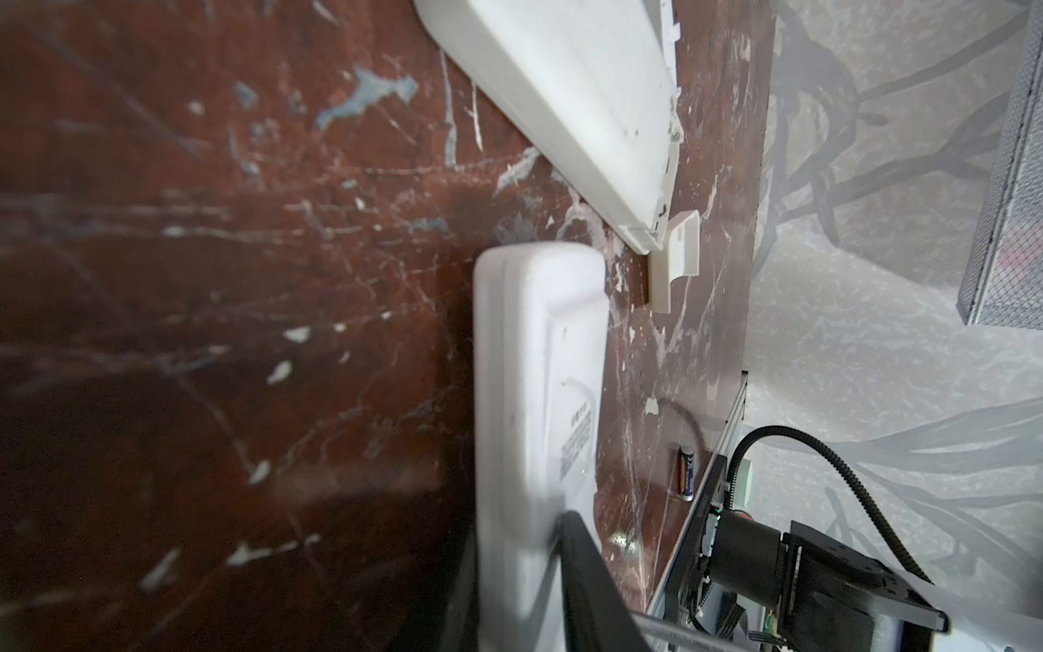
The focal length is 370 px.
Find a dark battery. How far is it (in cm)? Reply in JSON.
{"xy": [686, 460], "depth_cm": 27.9}
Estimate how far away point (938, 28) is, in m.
0.399
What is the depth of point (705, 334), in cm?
31.1
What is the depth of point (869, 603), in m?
0.258
